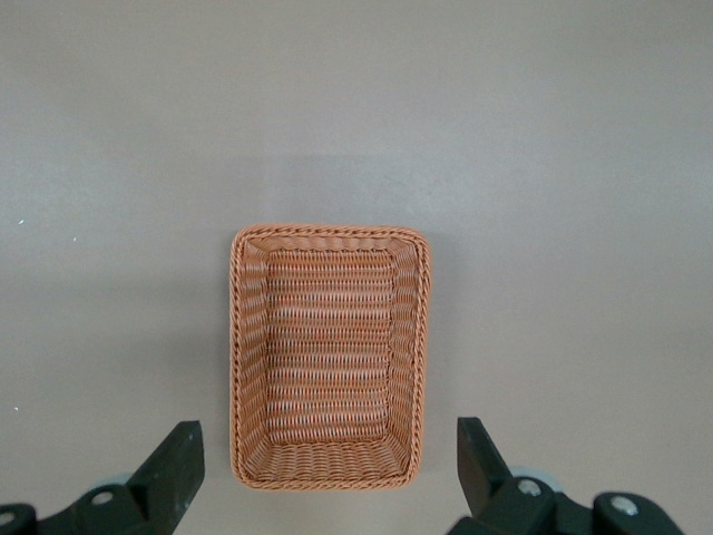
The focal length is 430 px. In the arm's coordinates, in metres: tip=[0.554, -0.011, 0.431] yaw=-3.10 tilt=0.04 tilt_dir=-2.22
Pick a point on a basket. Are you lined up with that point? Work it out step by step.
Basket: at (330, 300)
Spot straight below the gripper: (340, 286)
Error right in the image: about -0.014 m
Error up in the image: about -0.018 m
Image right, in the arm's axes = (cos(yaw), sin(yaw)) = (cos(-3.10), sin(-3.10)) = (-0.999, -0.042)
Image up, in the arm's axes = (-sin(yaw), cos(yaw)) = (0.042, -0.999)
Move = error right * image right + error up * image up = -0.014 * (-0.999, -0.042) + (-0.018) * (0.042, -0.999) = (0.013, 0.019) m
Goal = tip + move = (0.554, -0.011) + (0.013, 0.019) = (0.567, 0.008) m
Distance to move = sqrt(0.013^2 + 0.019^2) = 0.023 m
Lined up (within 0.02 m)? 0.023 >= 0.02, so no
